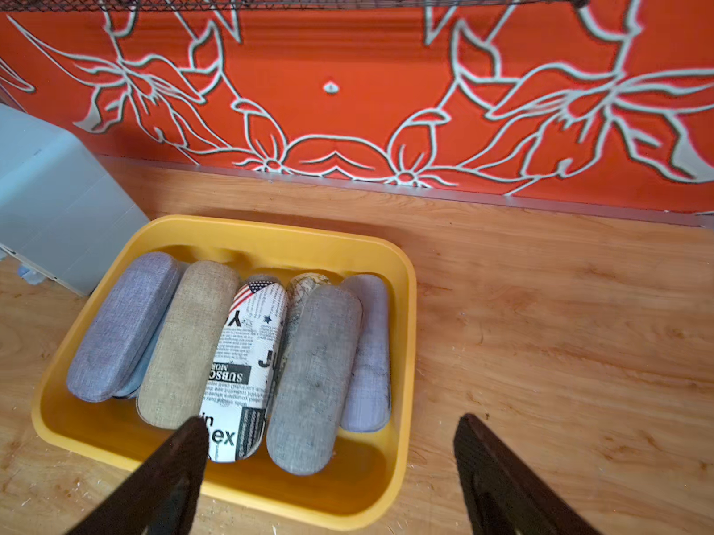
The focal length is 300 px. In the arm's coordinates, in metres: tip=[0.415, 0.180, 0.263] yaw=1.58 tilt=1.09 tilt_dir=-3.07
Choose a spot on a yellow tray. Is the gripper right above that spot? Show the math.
Yellow tray: at (369, 461)
Where the gripper would land: (361, 473)
Offset right in the image: about 0.008 m
Offset up in the image: about 0.009 m
Image right, in the arm's axes = (cos(yaw), sin(yaw)) = (cos(1.58), sin(1.58)) = (-0.009, 1.000)
Image up, in the arm's axes = (-sin(yaw), cos(yaw)) = (-1.000, -0.009)
Move = offset right * image right + offset up * image up = 0.008 * (-0.009, 1.000) + 0.009 * (-1.000, -0.009) = (-0.009, 0.008) m
Target = tip + move = (0.415, 0.180) + (-0.009, 0.008) = (0.406, 0.188) m
Distance to move = sqrt((-0.009)^2 + 0.008^2) = 0.012 m
Lined up (within 0.02 m)? 0.012 < 0.02, so yes
